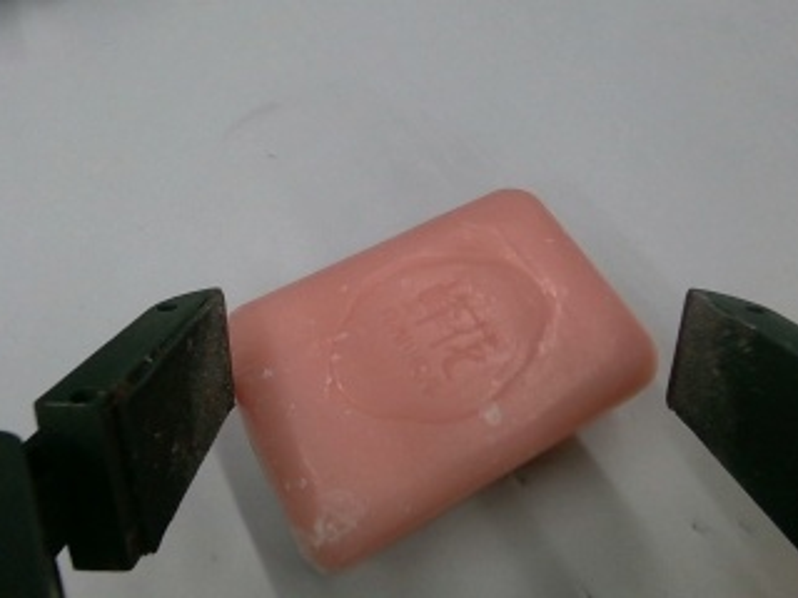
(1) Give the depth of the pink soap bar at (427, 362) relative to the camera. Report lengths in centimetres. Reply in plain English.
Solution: The pink soap bar at (427, 362) lies at roughly 10.2 centimetres from the camera.
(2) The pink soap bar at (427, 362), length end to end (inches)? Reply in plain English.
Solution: The actual length of the pink soap bar at (427, 362) is close to 3.0 inches.
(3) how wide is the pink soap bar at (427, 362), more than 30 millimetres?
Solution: Yes.
